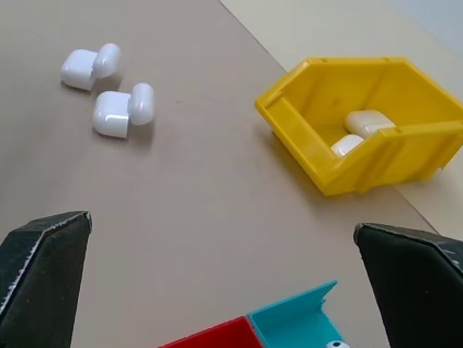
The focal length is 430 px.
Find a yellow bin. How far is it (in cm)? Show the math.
Pixel: (328, 87)
Endpoints: (324, 58), (422, 179)
Apparent span = √((422 - 324)² + (179 - 58)²) = 156 px
True span ≈ 14.7 cm
Depth = focal length × true span / apparent span = 430 × 14.7 / 156 = 40.5 cm
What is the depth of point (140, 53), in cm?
47.9
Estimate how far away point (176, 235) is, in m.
0.305
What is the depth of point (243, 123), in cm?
42.1
